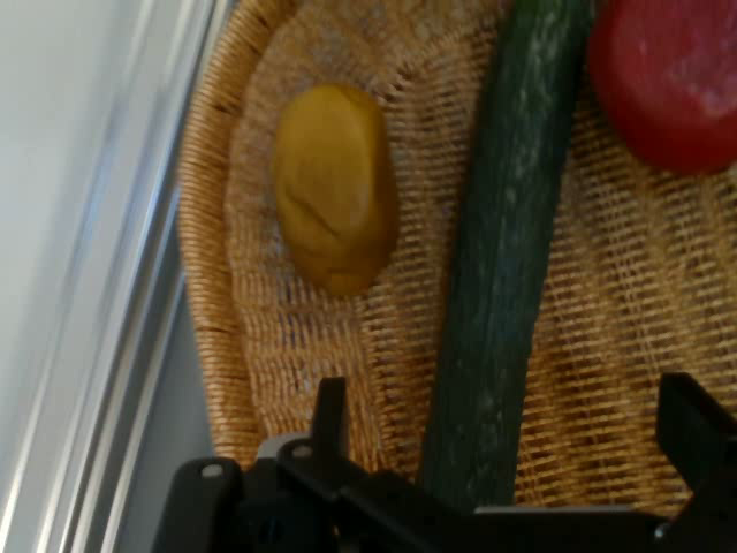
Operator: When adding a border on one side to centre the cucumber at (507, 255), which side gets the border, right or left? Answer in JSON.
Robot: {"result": "right"}
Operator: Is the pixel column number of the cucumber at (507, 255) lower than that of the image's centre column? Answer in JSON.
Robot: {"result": "no"}
